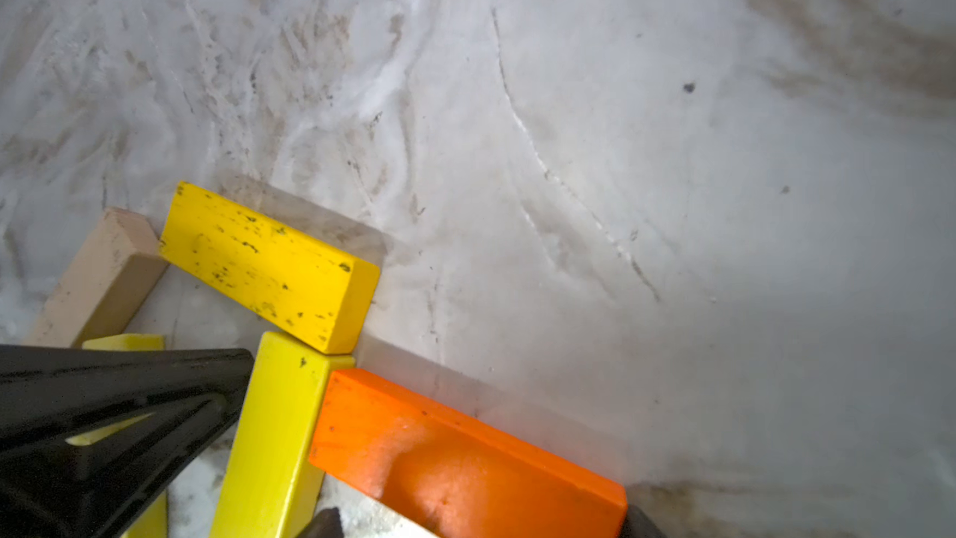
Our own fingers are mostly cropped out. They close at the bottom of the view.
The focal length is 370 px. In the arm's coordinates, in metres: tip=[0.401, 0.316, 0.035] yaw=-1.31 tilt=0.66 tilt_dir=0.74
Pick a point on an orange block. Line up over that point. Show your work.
Orange block: at (468, 482)
Going straight down, the gripper lands at: (482, 529)
Offset right in the picture ≈ -0.003 m
Offset up in the picture ≈ 0.011 m
Picture right, in the arm's axes = (cos(yaw), sin(yaw)) = (cos(-1.31), sin(-1.31)) = (0.258, -0.966)
Picture up, in the arm's axes = (-sin(yaw), cos(yaw)) = (0.966, 0.258)
Move = offset right · picture right + offset up · picture up = -0.003 · (0.258, -0.966) + 0.011 · (0.966, 0.258) = (0.010, 0.006) m
New position = tip + move = (0.401, 0.316) + (0.010, 0.006) = (0.411, 0.322) m
Length of the move = √(0.010² + 0.006²) = 0.012 m
Already lined up (within 0.02 m)? 0.012 < 0.02, so yes
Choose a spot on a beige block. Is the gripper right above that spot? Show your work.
Beige block: at (100, 278)
Going straight down, the gripper lands at: (482, 529)
Offset right in the picture ≈ -0.169 m
Offset up in the picture ≈ 0.072 m
Picture right, in the arm's axes = (cos(yaw), sin(yaw)) = (cos(-1.31), sin(-1.31)) = (0.258, -0.966)
Picture up, in the arm's axes = (-sin(yaw), cos(yaw)) = (0.966, 0.258)
Move = offset right · picture right + offset up · picture up = -0.169 · (0.258, -0.966) + 0.072 · (0.966, 0.258) = (0.026, 0.182) m
New position = tip + move = (0.401, 0.316) + (0.026, 0.182) = (0.427, 0.498) m
Length of the move = √(0.026² + 0.182²) = 0.184 m
Lined up (within 0.02 m)? 0.184 ≥ 0.02, so no
